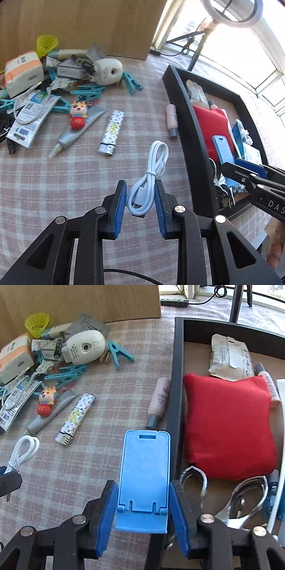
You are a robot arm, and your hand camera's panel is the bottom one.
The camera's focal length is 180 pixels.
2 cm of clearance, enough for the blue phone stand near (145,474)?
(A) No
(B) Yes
A
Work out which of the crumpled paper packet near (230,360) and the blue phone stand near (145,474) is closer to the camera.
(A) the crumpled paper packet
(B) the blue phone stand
B
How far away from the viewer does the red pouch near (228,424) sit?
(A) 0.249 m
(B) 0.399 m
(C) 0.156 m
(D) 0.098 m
C
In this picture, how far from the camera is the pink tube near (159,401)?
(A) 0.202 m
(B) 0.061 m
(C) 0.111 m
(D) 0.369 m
A
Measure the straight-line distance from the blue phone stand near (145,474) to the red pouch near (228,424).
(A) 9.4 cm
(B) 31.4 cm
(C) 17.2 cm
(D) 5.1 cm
A
